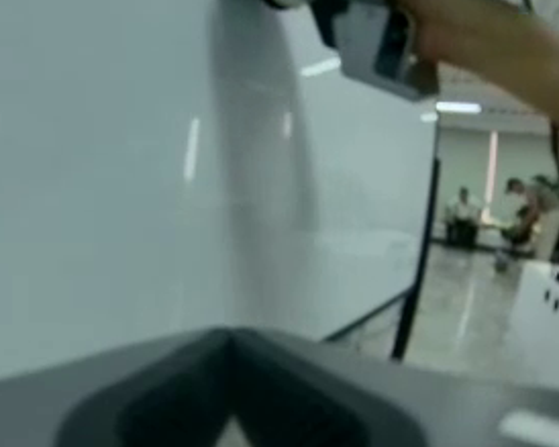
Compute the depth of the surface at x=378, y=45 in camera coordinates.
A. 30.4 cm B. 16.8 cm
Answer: B
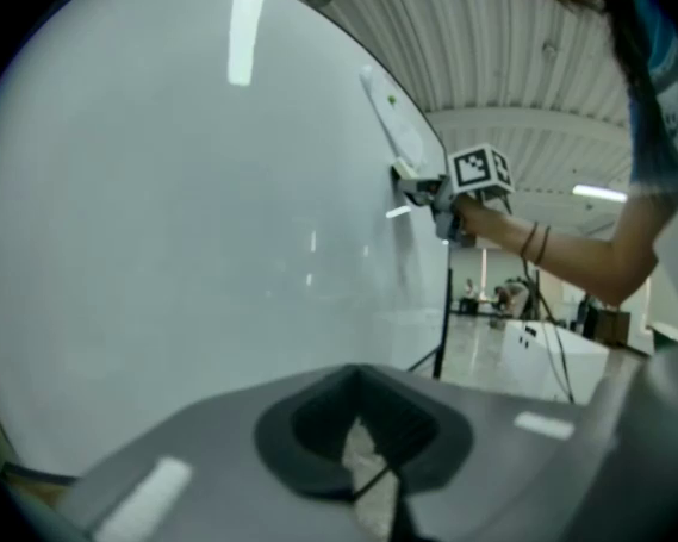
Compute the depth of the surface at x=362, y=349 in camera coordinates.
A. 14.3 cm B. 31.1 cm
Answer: B
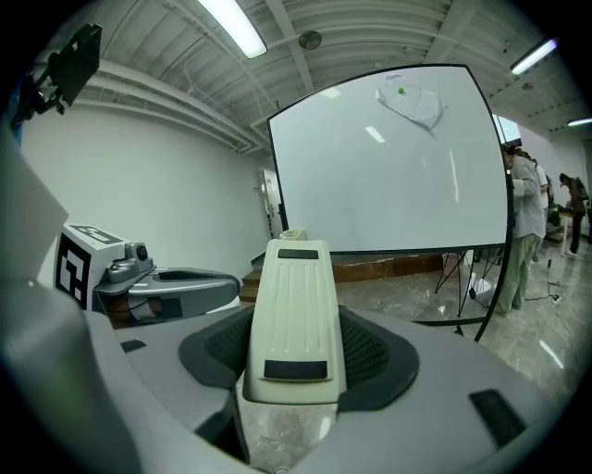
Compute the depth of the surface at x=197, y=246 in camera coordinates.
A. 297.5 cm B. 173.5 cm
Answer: B
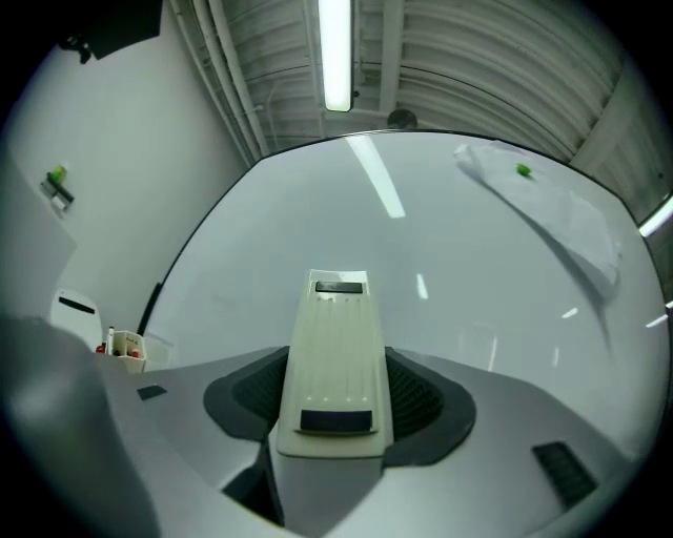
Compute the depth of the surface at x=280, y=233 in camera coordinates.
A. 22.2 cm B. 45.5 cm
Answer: A
